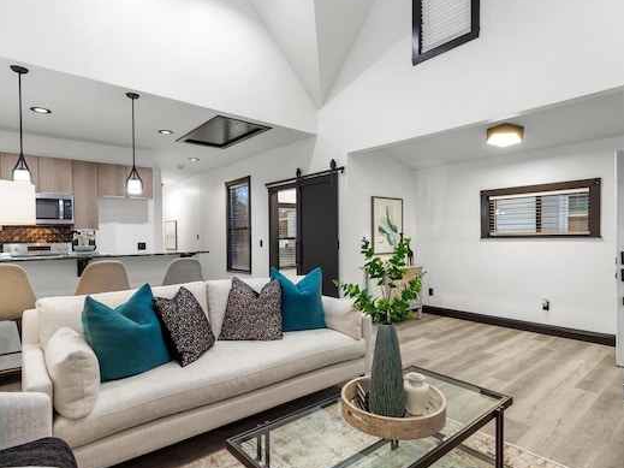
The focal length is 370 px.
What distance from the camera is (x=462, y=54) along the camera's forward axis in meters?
3.51

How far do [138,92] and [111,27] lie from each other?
563 millimetres

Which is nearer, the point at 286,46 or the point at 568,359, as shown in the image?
the point at 568,359

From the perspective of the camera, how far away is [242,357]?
2.25m

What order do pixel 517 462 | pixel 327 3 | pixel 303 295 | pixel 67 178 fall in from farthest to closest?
pixel 67 178 > pixel 327 3 > pixel 303 295 > pixel 517 462

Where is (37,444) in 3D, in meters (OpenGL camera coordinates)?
(-0.99, -0.76, -1.35)

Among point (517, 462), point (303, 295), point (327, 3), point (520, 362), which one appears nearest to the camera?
point (517, 462)

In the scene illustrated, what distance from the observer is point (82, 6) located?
3259 mm

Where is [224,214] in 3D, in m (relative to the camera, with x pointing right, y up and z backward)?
(-1.67, 0.36, -7.08)

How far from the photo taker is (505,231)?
15.8 ft

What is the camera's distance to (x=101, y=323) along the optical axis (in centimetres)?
195

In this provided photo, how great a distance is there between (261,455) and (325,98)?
4.42 meters

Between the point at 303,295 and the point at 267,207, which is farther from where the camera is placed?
the point at 267,207

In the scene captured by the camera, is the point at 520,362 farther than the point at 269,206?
No

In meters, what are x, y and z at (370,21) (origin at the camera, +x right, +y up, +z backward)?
(0.71, 2.55, -4.42)

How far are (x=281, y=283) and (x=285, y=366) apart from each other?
0.73 metres

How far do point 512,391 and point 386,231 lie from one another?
2.71 metres

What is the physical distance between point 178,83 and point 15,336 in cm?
274

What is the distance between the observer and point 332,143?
4.87m

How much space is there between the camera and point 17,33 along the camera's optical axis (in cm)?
300

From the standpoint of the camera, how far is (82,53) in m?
3.27

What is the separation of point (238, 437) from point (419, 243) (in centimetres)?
469

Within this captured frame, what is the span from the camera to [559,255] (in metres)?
4.28
